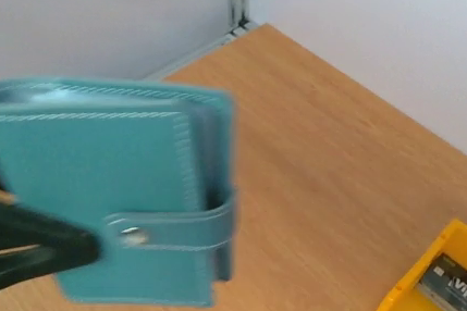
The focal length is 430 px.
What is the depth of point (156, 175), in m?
0.145
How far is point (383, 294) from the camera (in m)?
0.530
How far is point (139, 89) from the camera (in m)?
0.139
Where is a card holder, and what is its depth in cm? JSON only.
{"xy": [126, 161], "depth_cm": 14.2}
